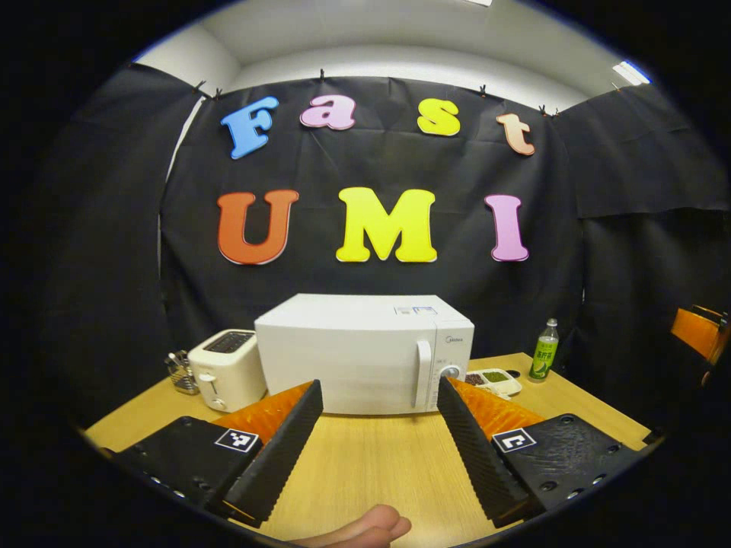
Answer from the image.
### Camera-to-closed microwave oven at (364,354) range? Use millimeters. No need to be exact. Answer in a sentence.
The image puts the closed microwave oven at (364,354) at a depth of 414 mm.

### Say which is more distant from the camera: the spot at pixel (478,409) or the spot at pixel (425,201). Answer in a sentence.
Between the spot at pixel (478,409) and the spot at pixel (425,201), the more distant from the lens is the spot at pixel (425,201).

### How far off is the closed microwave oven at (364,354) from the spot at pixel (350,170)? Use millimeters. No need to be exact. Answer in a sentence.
As the crow flies, the spot at pixel (350,170) to the closed microwave oven at (364,354) is 690 mm.

